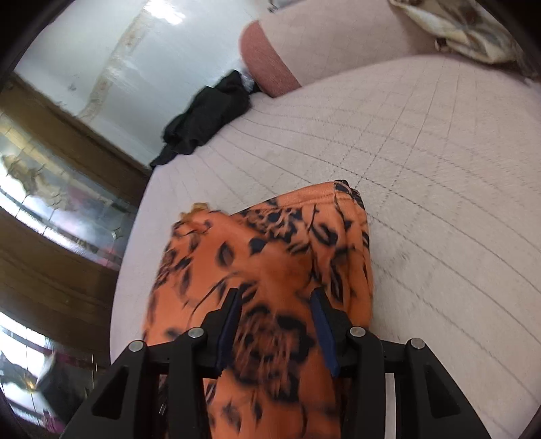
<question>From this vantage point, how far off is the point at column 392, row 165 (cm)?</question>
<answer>19.5 cm.</answer>
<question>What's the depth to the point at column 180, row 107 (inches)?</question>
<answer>28.5 in.</answer>
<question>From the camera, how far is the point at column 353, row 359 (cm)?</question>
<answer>6.5 cm.</answer>
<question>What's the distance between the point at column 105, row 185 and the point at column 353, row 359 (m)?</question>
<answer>1.196 m.</answer>
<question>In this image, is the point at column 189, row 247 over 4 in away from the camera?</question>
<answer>Yes.</answer>
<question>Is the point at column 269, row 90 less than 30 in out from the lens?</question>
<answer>Yes.</answer>
